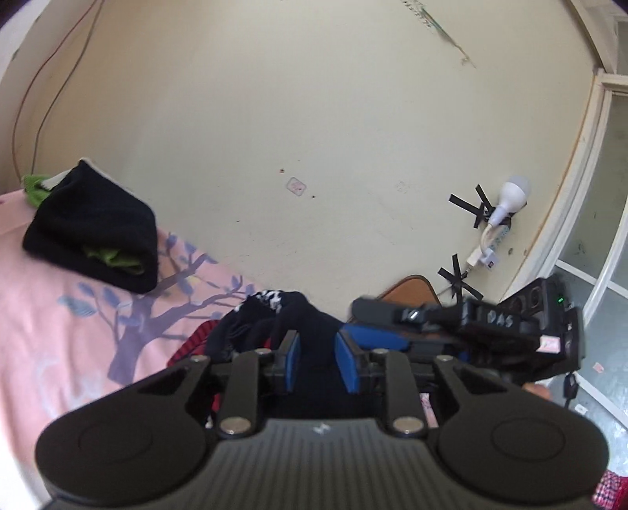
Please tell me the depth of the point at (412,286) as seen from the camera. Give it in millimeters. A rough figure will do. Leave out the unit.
656

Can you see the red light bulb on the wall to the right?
There is a light bulb on the wall to the right, but it is white, not red.

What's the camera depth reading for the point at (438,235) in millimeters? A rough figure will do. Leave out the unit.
649

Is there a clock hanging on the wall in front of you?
No, there isn't.

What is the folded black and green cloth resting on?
The pink tree-patterned fabric

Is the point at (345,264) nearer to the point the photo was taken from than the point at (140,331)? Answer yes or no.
No

